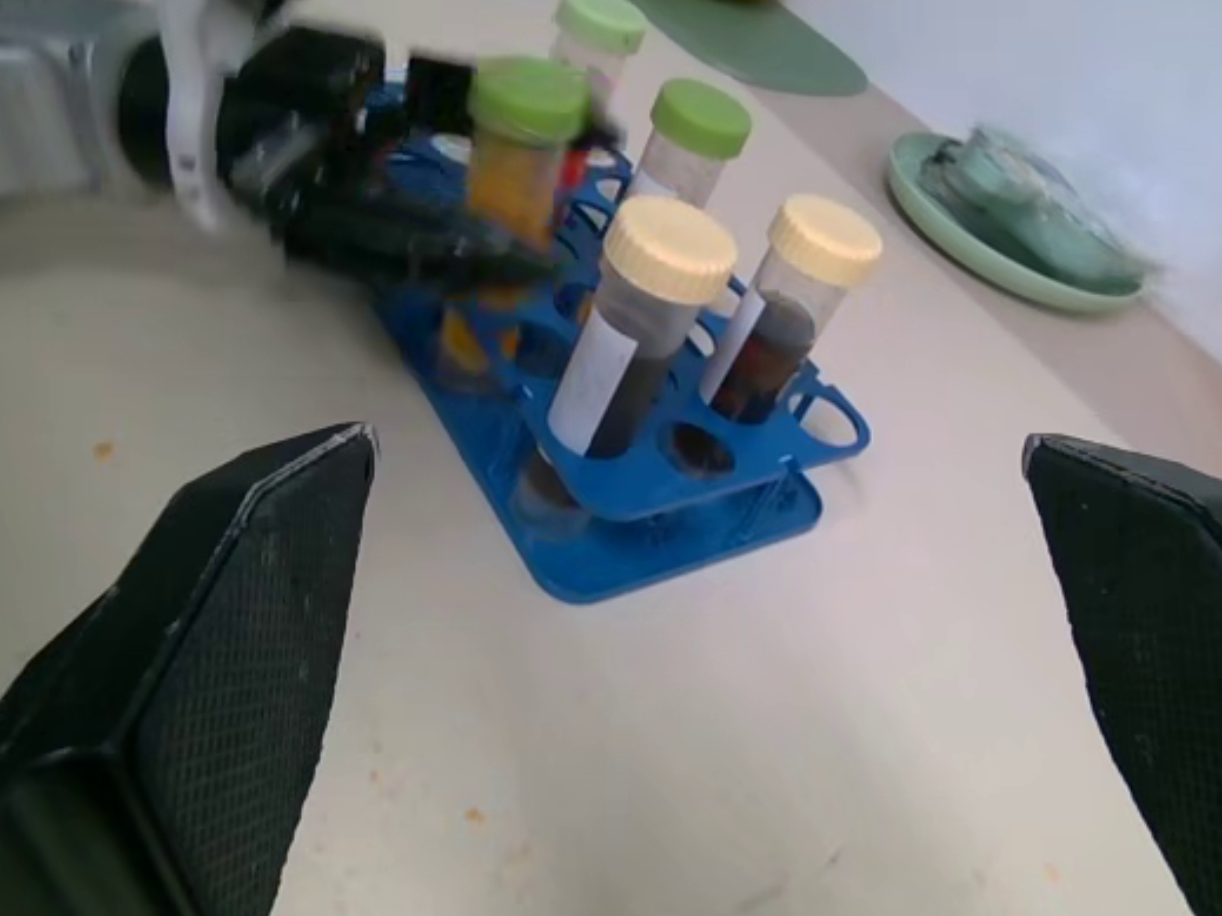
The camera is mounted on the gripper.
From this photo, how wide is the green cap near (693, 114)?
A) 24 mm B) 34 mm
B
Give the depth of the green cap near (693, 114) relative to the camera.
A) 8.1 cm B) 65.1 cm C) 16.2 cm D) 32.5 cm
D
